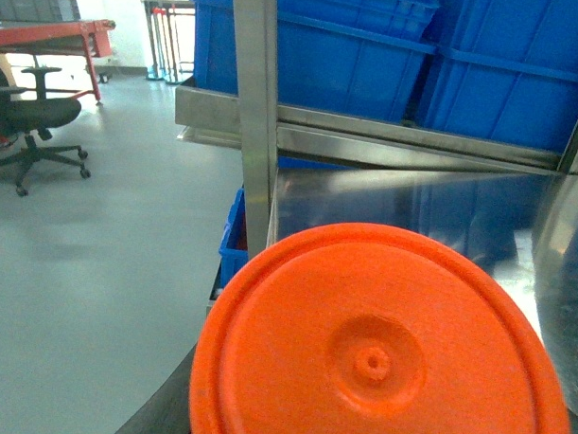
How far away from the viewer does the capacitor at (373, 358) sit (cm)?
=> 7.0cm
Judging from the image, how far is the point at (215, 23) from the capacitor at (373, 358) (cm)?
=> 75.4cm
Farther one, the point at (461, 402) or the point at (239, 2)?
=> the point at (239, 2)
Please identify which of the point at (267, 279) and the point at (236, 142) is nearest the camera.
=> the point at (267, 279)
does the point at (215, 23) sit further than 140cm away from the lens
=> nope
